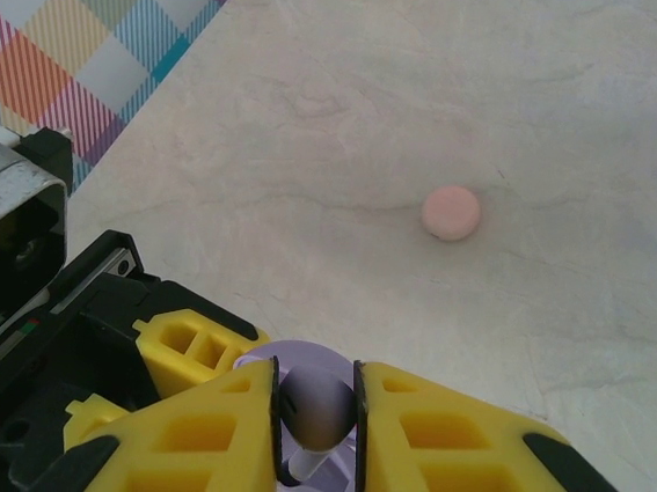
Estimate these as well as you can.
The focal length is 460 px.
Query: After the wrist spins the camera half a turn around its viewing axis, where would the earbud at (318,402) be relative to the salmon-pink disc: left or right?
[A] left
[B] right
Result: B
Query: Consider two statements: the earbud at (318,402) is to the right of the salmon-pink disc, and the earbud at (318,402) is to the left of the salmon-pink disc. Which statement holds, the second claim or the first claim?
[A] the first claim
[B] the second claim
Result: B
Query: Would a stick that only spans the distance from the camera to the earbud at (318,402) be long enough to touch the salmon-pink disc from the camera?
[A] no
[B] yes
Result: A
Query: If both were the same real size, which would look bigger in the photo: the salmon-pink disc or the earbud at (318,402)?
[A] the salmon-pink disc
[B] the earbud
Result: B
